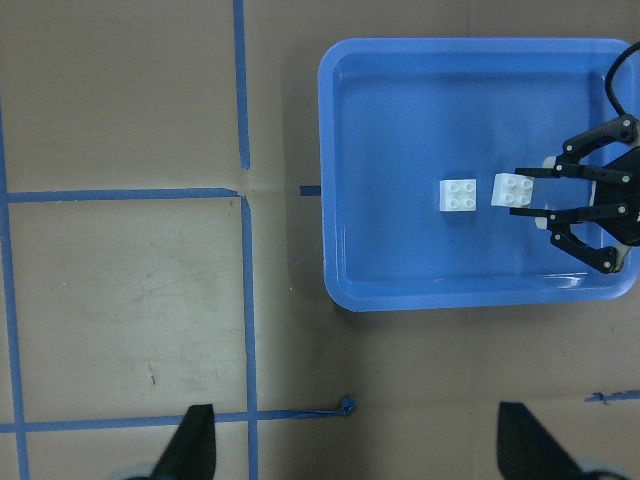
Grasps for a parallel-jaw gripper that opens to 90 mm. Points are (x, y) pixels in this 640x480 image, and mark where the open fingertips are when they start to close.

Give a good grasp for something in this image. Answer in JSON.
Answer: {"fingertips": [[429, 195], [480, 195]]}

